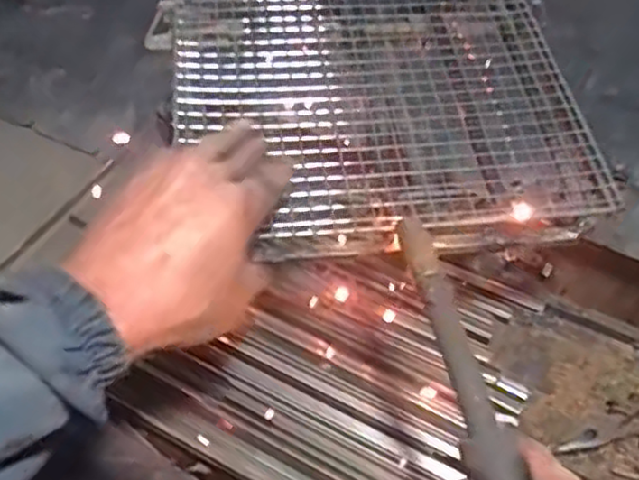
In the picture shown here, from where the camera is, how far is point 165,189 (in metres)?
0.366

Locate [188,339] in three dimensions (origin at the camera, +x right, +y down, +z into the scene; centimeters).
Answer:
(-6.6, 5.0, 36.4)

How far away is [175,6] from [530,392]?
1.339ft

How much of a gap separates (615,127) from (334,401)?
3.224 ft

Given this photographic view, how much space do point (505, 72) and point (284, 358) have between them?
27.4cm

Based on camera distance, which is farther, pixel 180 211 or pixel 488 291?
pixel 488 291

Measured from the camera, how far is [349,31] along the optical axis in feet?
1.934

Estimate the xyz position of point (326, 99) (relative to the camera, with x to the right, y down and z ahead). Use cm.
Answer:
(0.5, -10.5, 54.3)

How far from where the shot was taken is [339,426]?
494mm

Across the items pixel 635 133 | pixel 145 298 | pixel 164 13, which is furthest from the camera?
pixel 635 133

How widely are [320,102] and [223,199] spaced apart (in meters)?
0.196

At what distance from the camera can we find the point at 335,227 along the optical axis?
0.455 m

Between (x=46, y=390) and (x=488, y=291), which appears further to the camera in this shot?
(x=488, y=291)

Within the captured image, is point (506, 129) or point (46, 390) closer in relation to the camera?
point (46, 390)

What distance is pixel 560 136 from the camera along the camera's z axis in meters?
0.516

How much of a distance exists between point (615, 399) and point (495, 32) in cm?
30.1

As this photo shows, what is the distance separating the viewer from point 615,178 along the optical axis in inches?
19.34

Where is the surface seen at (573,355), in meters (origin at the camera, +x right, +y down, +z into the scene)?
(0.197, 0.090, 0.563)

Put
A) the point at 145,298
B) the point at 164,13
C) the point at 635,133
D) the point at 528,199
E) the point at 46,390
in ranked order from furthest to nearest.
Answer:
1. the point at 635,133
2. the point at 164,13
3. the point at 528,199
4. the point at 145,298
5. the point at 46,390

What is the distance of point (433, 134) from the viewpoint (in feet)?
1.701

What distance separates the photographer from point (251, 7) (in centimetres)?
59.1

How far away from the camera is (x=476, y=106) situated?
1.755 ft

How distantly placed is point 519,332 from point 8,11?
4.471 ft
